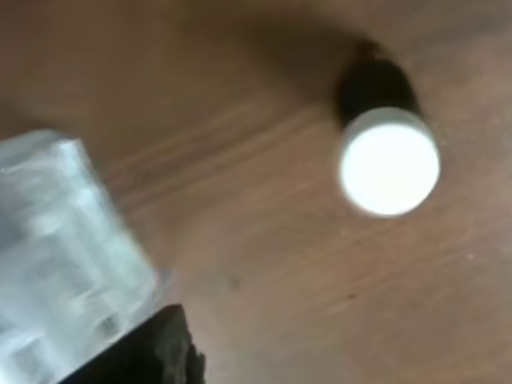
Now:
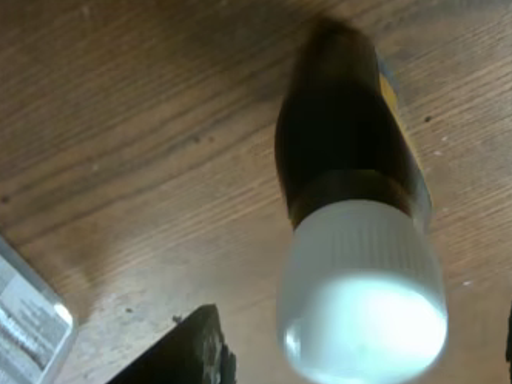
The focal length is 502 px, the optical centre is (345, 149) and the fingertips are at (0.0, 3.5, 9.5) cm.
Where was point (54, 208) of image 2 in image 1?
[156, 182]
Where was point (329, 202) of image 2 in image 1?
[365, 111]
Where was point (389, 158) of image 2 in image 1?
[406, 100]
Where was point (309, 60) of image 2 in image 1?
[353, 63]
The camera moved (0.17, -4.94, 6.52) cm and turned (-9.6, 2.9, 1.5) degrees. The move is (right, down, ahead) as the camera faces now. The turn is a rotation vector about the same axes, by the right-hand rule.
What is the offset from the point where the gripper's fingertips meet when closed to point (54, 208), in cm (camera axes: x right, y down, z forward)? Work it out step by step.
In image 1: (156, 182)
Lens distortion: small
With the camera's turn undone = (156, 182) rotated by (9.6, -2.9, -1.5) degrees = (126, 103)
Parallax in y = 103 - 208 = -105 px
Pixels from centre = 103 - 149 = -46 px
Depth = (focal length * move down - pixels from centre * move ahead) / parallax = (502 * (-4.94) - (-46) * 6.52) / (-105) = (-2479.88 - (-299.92)) / (-105) = -2179.96 / (-105) = 20.8 cm
Right of the camera: about -12.2 cm
Down from the camera: about 2.5 cm
From the fingertips = (right, down, depth) - fingertips = (-12.2, 2.5, 20.8) - (0.0, 3.5, 9.5) = (-12.2, -1.0, 11.3) cm
Would closing now pinch that exact spot? no
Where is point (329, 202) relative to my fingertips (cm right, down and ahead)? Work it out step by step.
In image 1: (365, 111)
Lens distortion: small
With the camera's turn undone = (365, 111) rotated by (9.6, -2.9, -1.5) degrees = (338, 24)
Parallax in y = 24 - 202 = -178 px
Pixels from centre = 24 - 149 = -125 px
Depth = (focal length * move down - pixels from centre * move ahead) / parallax = (502 * (-4.94) - (-125) * 6.52) / (-178) = (-2479.88 - (-815)) / (-178) = -1664.88 / (-178) = 9.4 cm
Right of the camera = (x - centre x) * depth / focal length = (329 - 345) * 9.4 / 502 = -0.3 cm
Down from the camera = (y - centre y) * depth / focal length = (202 - 149) * 9.4 / 502 = 1.0 cm
From the fingertips = (right, down, depth) - fingertips = (-0.3, 1.0, 9.4) - (0.0, 3.5, 9.5) = (-0.3, -2.5, -0.1) cm
Would closing now pinch that exact spot? no
